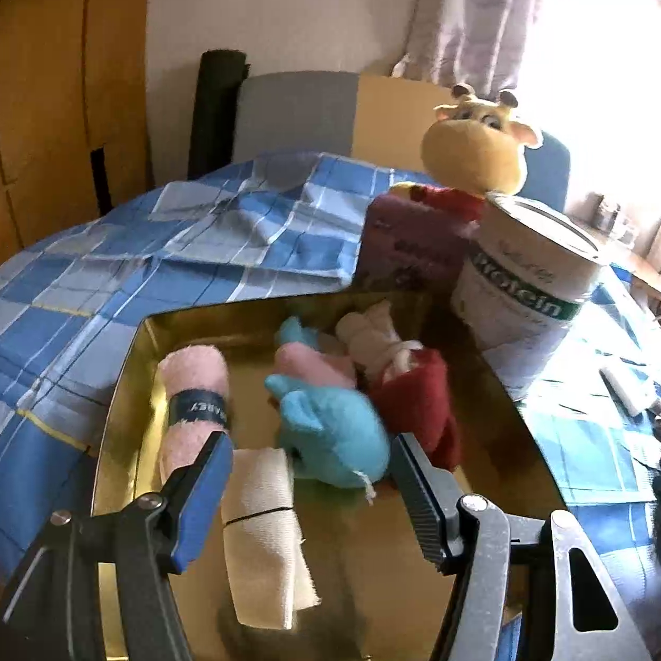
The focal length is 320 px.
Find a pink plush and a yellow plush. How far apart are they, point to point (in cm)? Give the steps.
Pink plush: at (309, 368), depth ~ 22.6 cm
Yellow plush: at (477, 147), depth ~ 21.8 cm
Offset across the image ~ 24.5 cm
Depth offset = 22.6 - 21.8 = 0.8 cm
Distance = sqrt(offset across the image**2 + depth offset**2) = sqrt(24.5**2 + 0.8**2) = 24.5 cm
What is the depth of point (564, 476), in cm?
20.8
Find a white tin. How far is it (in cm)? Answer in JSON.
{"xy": [525, 294], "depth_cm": 20.3}
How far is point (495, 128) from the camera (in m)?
0.227
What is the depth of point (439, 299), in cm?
29.4
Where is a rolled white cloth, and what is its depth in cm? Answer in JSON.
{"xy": [264, 532], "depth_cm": 14.7}
